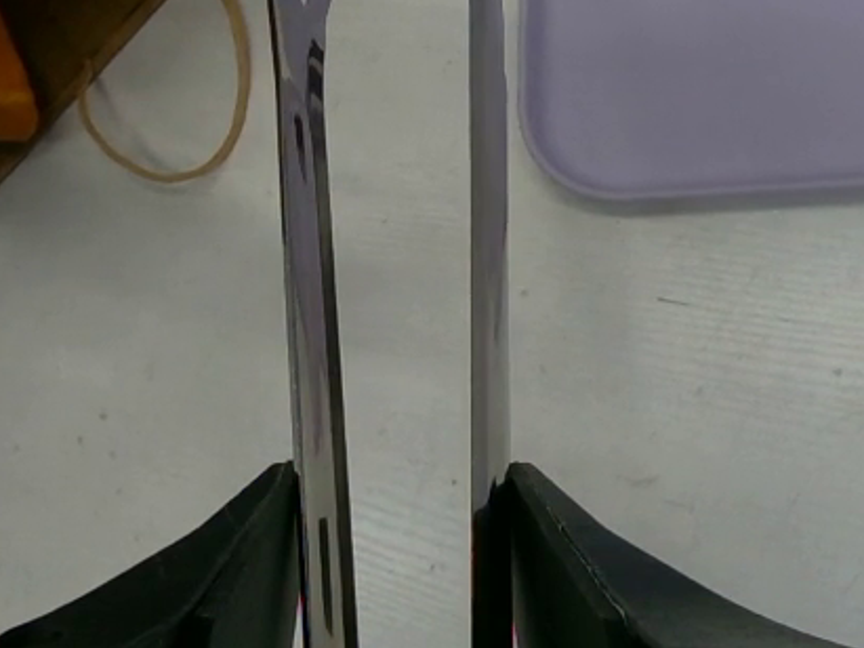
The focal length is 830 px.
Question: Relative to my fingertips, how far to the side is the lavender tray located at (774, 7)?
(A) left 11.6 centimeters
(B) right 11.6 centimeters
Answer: (B)

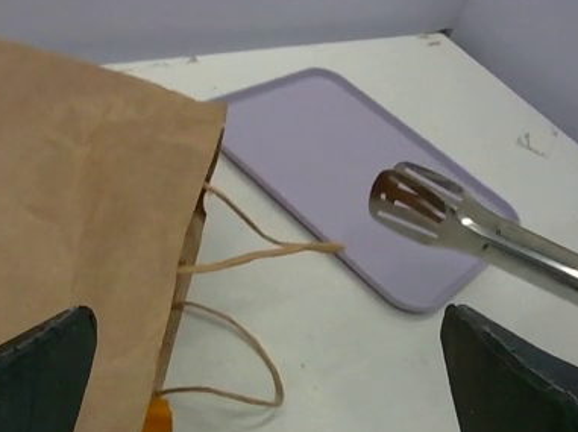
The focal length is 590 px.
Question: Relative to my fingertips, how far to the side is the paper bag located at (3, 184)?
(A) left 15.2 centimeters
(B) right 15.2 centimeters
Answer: (A)

